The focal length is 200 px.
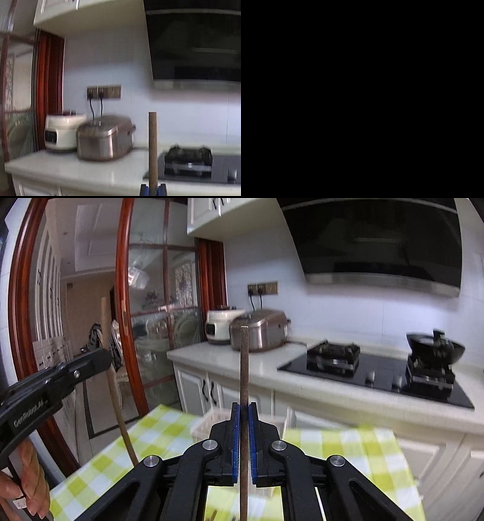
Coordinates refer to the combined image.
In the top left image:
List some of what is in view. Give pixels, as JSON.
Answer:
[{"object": "gas hob", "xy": [231, 168]}]

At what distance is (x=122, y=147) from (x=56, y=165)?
1.166 feet

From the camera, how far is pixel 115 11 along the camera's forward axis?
1.066 metres

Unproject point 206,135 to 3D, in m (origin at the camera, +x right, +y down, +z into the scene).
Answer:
(0.512, 0.215, 1.077)

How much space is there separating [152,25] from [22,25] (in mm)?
934

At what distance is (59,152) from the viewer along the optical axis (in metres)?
1.123

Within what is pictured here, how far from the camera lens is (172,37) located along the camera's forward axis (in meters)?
0.940

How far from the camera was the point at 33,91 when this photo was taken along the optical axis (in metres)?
1.375

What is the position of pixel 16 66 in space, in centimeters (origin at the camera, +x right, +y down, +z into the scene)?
(-72.7, -25.3, 122.8)

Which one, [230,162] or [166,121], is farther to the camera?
[166,121]

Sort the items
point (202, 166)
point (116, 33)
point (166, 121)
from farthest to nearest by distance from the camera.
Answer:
point (116, 33) → point (166, 121) → point (202, 166)

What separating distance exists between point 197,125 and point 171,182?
562mm

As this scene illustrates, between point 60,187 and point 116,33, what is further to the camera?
point 116,33

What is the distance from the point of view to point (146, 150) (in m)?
1.121

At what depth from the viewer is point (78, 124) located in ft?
3.701

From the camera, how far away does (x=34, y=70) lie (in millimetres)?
1380

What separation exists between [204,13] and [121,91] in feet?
2.323

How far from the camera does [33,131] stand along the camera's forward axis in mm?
1371
